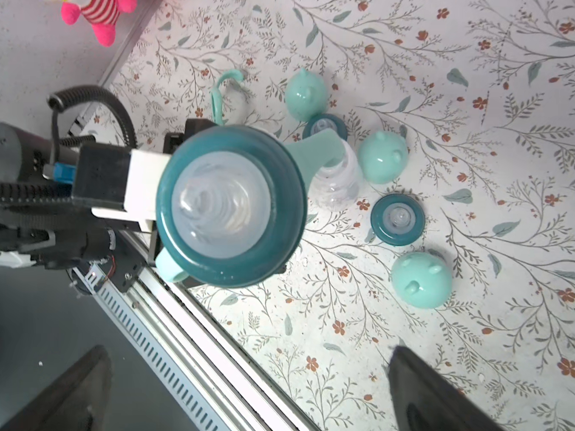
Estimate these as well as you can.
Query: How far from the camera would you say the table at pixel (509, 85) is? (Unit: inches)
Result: 16.6
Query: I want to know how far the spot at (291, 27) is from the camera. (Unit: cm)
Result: 49.6
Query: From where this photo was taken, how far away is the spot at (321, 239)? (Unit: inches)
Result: 17.6
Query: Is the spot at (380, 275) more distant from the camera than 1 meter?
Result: No
